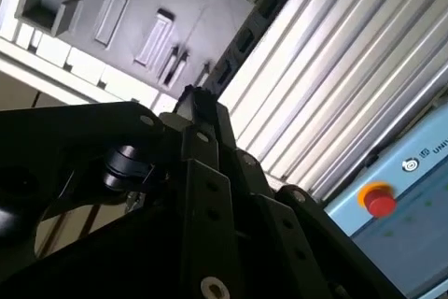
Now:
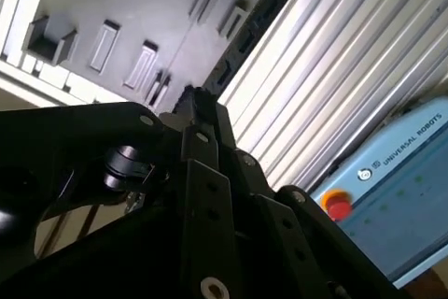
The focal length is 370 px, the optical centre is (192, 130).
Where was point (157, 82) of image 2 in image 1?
[173, 58]
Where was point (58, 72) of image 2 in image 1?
[58, 48]
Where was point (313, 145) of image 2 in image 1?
[348, 132]
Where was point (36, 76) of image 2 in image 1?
[33, 52]
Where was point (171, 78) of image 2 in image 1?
[189, 53]
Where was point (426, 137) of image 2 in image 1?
out of view
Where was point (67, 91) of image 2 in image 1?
[68, 70]
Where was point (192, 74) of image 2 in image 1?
[213, 49]
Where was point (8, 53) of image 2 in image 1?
[1, 25]
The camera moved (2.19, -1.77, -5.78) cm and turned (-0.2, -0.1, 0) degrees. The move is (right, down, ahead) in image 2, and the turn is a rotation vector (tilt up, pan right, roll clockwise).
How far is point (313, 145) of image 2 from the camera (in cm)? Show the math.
Match in image 1: (348, 132)
Lens distortion: small
With the camera's turn undone = (348, 132) rotated by (0.2, 0.1, 0) degrees = (349, 131)
Disparity in x = 349 - 313 = 36 px
Pixels from centre = 349 - 192 = 157 px
Depth = (focal length * move right - pixels from centre * move ahead) / disparity = (370 * 2.19 - 157 * (-5.78)) / 36 = (810.3 - (-907.46)) / 36 = 1717.76 / 36 = 47.7 cm
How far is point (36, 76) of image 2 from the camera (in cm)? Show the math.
Match in image 1: (33, 52)
Lens distortion: small
With the camera's turn undone = (33, 52) rotated by (0.2, 0.1, 0) degrees = (34, 51)
Disparity in y = 51 - 76 = -25 px
Pixels from centre = 51 - 130 = -79 px
Depth = (focal length * move down - pixels from centre * move ahead) / disparity = (370 * (-1.77) - (-79) * (-5.78)) / (-25) = (-654.9 - 456.62) / (-25) = -1111.52 / (-25) = 44.5 cm
